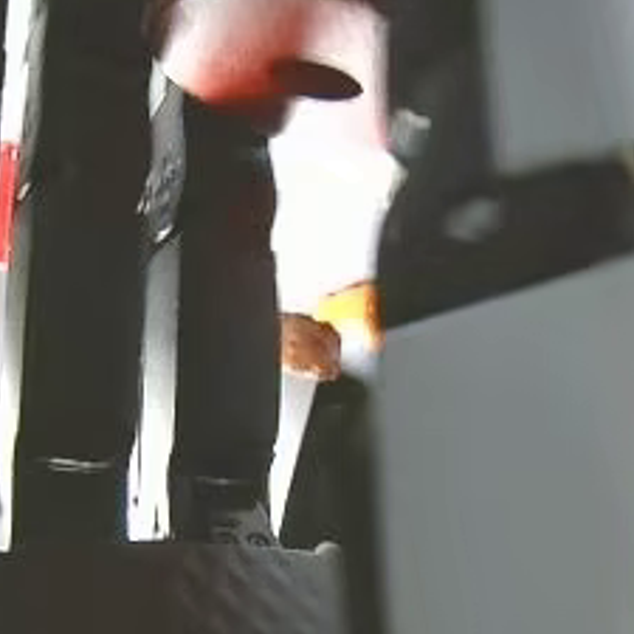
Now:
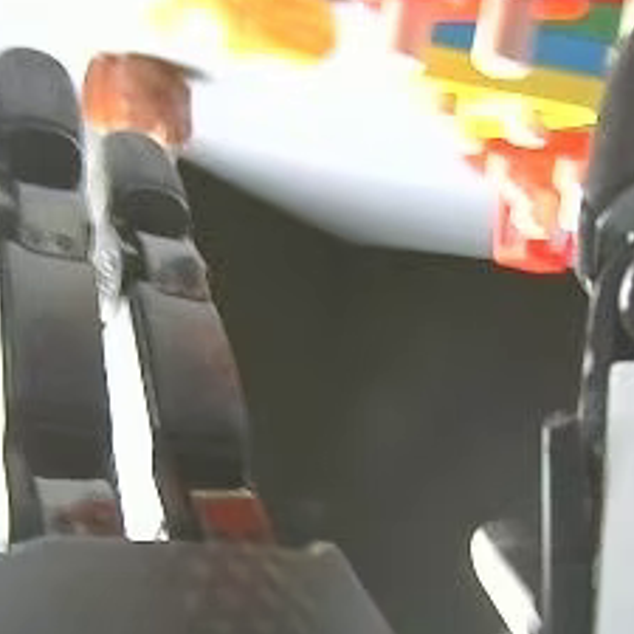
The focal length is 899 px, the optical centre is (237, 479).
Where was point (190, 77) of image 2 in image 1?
[339, 330]
